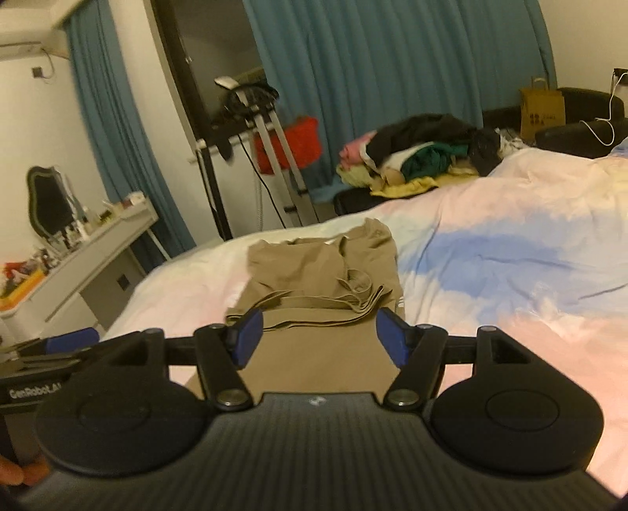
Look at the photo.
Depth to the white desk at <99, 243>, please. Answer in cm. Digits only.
116.8
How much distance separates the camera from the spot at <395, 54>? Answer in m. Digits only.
1.272
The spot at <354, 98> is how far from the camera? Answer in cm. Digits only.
141.5
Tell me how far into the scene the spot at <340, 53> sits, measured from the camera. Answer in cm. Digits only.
129.6
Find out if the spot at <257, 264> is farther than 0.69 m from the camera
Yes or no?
no
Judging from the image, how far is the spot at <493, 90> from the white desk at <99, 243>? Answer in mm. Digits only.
2298
